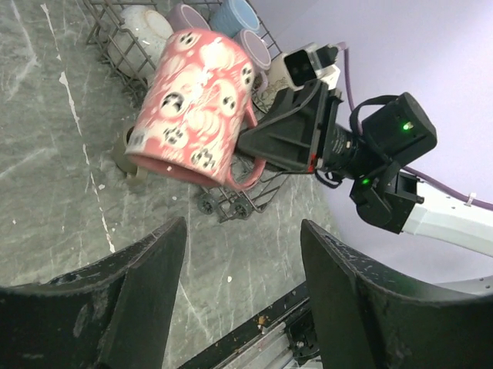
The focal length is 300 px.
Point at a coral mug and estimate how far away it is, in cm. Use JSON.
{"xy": [197, 103], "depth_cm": 23.2}
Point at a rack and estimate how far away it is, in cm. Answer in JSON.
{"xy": [242, 207], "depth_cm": 45.1}
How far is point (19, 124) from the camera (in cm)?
35.6
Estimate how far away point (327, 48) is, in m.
0.343
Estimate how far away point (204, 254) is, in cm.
47.8
